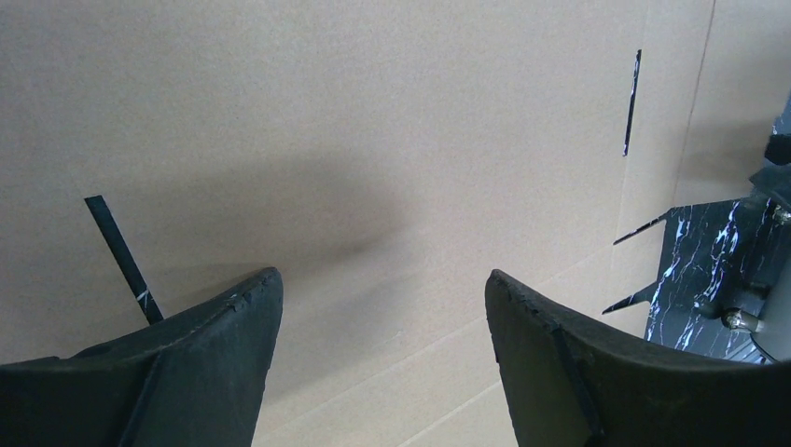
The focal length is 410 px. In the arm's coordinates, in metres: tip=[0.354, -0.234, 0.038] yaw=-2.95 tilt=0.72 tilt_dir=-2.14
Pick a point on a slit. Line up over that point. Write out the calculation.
Slit: at (638, 56)
Spot straight below the gripper: (358, 256)
Gap right in the picture ~ 0.169 m
Gap up in the picture ~ 0.078 m
Picture right, in the arm's axes = (cos(yaw), sin(yaw)) = (cos(-2.95), sin(-2.95)) = (-0.982, -0.190)
Picture up, in the arm's axes = (-sin(yaw), cos(yaw)) = (0.190, -0.982)
Move = gap right * picture right + gap up * picture up = 0.169 * (-0.982, -0.190) + 0.078 * (0.190, -0.982) = (-0.151, -0.109) m
New position = tip + move = (0.354, -0.234) + (-0.151, -0.109) = (0.203, -0.343) m
Length of the move = sqrt((-0.151)**2 + (-0.109)**2) = 0.186 m
Lined up before moving (within 0.02 m)? 0.186 >= 0.02, so no
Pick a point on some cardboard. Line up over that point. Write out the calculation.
Cardboard: at (369, 144)
Spot straight below the gripper: (358, 256)
Gap right in the picture ~ 0.006 m
Gap up in the picture ~ 0.045 m
Picture right, in the arm's axes = (cos(yaw), sin(yaw)) = (cos(-2.95), sin(-2.95)) = (-0.982, -0.190)
Picture up, in the arm's axes = (-sin(yaw), cos(yaw)) = (0.190, -0.982)
Move = gap right * picture right + gap up * picture up = 0.006 * (-0.982, -0.190) + 0.045 * (0.190, -0.982) = (0.003, -0.045) m
New position = tip + move = (0.354, -0.234) + (0.003, -0.045) = (0.357, -0.279) m
Length of the move = sqrt(0.003**2 + (-0.045)**2) = 0.045 m
Lined up before moving (within 0.02 m)? 0.045 >= 0.02, so no
